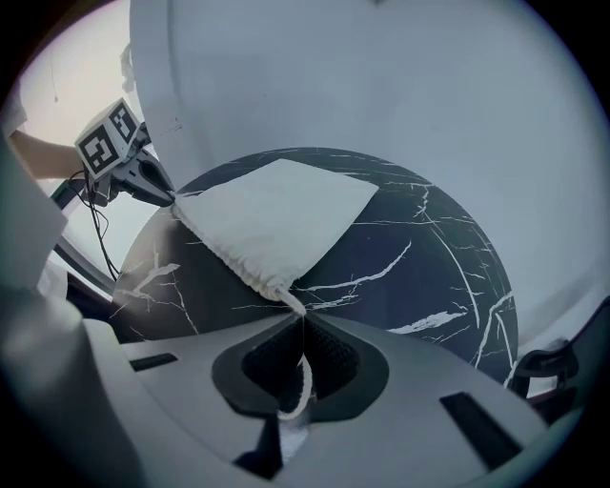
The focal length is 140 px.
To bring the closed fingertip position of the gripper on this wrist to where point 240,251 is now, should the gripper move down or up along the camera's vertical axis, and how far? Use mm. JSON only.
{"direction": "up", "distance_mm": 43}

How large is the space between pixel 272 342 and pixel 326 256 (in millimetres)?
120

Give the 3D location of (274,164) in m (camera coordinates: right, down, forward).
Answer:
(-0.078, -0.206, 0.345)

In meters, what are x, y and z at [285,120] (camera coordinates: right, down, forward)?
(-0.081, -0.511, 0.489)

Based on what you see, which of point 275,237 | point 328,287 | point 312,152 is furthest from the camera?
point 312,152

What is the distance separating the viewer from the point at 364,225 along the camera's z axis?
0.211 meters

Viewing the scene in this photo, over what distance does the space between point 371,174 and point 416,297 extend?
32.1 centimetres

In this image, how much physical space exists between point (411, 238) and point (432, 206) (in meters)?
0.168

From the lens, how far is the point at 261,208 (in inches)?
8.35

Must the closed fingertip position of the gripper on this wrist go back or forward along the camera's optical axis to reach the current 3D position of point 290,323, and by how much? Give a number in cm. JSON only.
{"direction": "back", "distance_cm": 1.9}

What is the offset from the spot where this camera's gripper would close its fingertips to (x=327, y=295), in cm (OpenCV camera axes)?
(3.0, 0.1, 3.5)

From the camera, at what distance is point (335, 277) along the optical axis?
0.507ft

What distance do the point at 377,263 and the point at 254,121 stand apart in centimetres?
62.1

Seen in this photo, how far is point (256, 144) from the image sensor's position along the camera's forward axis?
48.9 centimetres

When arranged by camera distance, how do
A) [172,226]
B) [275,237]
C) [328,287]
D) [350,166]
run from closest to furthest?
[328,287]
[275,237]
[172,226]
[350,166]

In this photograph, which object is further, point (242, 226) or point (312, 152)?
point (312, 152)

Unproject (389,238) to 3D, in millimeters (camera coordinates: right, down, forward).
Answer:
(125, -6, 194)

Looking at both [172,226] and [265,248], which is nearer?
[265,248]

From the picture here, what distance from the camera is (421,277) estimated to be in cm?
15.2

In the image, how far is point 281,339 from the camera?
0.075m

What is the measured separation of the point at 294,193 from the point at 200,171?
1.501 ft

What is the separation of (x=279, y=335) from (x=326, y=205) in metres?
0.195

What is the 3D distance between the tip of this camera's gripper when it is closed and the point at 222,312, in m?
0.080

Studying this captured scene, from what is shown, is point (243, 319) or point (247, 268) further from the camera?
point (247, 268)

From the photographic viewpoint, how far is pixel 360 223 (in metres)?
0.213

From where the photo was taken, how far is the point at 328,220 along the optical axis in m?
0.202

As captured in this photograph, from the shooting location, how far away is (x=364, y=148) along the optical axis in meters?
0.754
